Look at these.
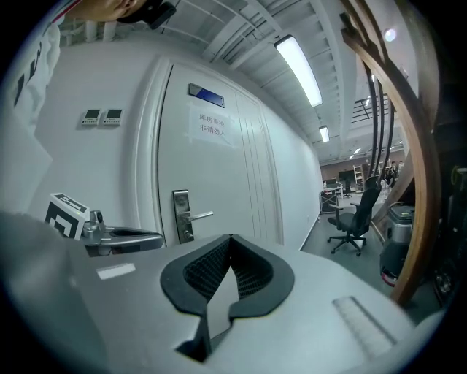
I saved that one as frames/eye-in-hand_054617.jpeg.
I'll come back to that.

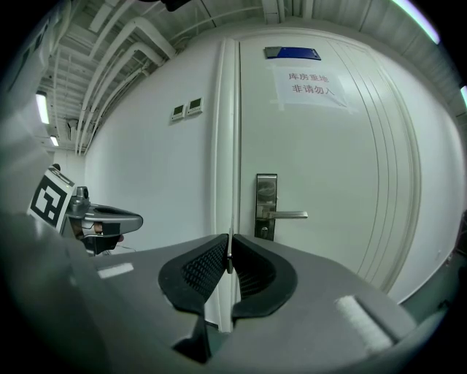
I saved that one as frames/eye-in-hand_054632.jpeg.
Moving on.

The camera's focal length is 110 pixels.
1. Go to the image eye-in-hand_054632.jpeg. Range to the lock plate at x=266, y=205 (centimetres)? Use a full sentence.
The camera is separated from the lock plate at x=266, y=205 by 34.8 centimetres.
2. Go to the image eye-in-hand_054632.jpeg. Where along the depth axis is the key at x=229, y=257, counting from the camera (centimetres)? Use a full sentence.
Along the camera's viewing axis, the key at x=229, y=257 is 9.8 centimetres out.
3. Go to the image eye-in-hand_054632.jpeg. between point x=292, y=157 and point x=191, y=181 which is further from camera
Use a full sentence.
When point x=292, y=157 and point x=191, y=181 are compared by camera distance, the farther is point x=191, y=181.
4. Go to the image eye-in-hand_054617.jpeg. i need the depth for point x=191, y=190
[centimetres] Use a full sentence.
From the lens, point x=191, y=190 is about 49.3 centimetres away.
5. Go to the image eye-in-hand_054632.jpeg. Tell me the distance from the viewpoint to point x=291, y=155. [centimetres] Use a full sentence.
Looking through the camera, point x=291, y=155 is about 33.2 centimetres away.
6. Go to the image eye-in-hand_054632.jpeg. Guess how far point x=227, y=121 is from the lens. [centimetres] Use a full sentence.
From where the picture was taken, point x=227, y=121 is about 39.0 centimetres away.
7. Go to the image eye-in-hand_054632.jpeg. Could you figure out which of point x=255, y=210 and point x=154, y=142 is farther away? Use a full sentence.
Out of point x=255, y=210 and point x=154, y=142, the one further from the camera is point x=154, y=142.
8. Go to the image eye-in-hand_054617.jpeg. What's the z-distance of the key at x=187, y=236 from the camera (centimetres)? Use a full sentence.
From the lens, the key at x=187, y=236 is about 44.1 centimetres away.
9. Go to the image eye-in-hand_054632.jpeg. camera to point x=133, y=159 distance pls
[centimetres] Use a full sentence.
The camera depth at point x=133, y=159 is 62.5 centimetres.
